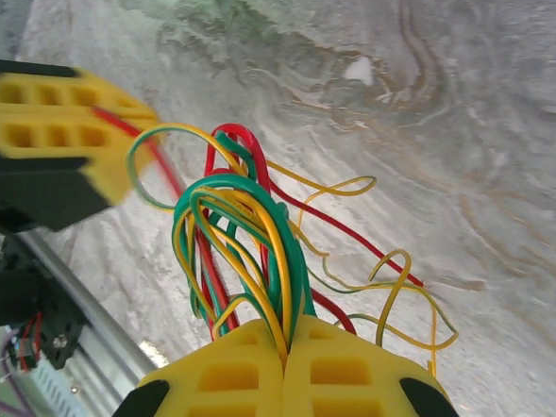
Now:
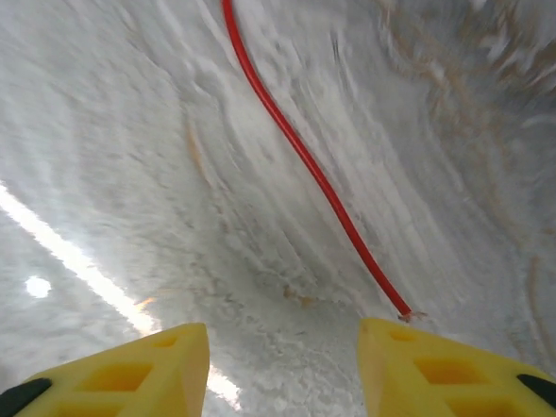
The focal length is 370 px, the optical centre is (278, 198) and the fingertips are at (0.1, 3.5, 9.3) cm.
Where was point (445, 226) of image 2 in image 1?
[393, 197]
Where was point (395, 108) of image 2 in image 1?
[346, 150]
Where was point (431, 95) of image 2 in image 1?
[361, 136]
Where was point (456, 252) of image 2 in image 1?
[406, 208]
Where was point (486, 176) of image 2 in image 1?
[408, 161]
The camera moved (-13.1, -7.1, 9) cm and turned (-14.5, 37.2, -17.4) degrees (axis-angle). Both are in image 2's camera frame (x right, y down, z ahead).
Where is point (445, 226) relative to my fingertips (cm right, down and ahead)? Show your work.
In image 1: (393, 197)
Lens distortion: small
With the camera's turn undone = (393, 197) rotated by (14.5, -37.2, 17.4) degrees = (156, 96)
Parallax in x = 156 - 445 = -289 px
Pixels from centre = 156 - 278 = -122 px
Depth = (focal length * move right - pixels from centre * move ahead) / parallax = (370 * (-13.1) - (-122) * 9) / (-289) = (-4847 - (-1098)) / (-289) = -3749 / (-289) = 13.0 cm
Right of the camera = (x - centre x) * depth / focal length = (445 - 278) * 13.0 / 370 = 5.9 cm
Down from the camera = (y - centre y) * depth / focal length = (226 - 198) * 13.0 / 370 = 1.0 cm
From the fingertips = (right, down, depth) - fingertips = (5.9, 1.0, 13.0) - (0.1, 3.5, 9.3) = (5.8, -2.5, 3.7) cm
Would the fingertips close on that exact spot? no
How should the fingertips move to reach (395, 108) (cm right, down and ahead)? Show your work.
In image 1: (346, 150)
Lens distortion: small
With the camera's turn undone = (346, 150) rotated by (14.5, -37.2, 17.4) degrees = (121, 24)
Parallax in x = 121 - 395 = -274 px
Pixels from centre = 121 - 278 = -157 px
Depth = (focal length * move right - pixels from centre * move ahead) / parallax = (370 * (-13.1) - (-157) * 9) / (-274) = (-4847 - (-1413)) / (-274) = -3434 / (-274) = 12.5 cm
Right of the camera = (x - centre x) * depth / focal length = (395 - 278) * 12.5 / 370 = 4.0 cm
Down from the camera = (y - centre y) * depth / focal length = (108 - 198) * 12.5 / 370 = -3.0 cm
From the fingertips = (right, down, depth) - fingertips = (4.0, -3.0, 12.5) - (0.1, 3.5, 9.3) = (3.9, -6.5, 3.2) cm
Would the fingertips close on that exact spot? no
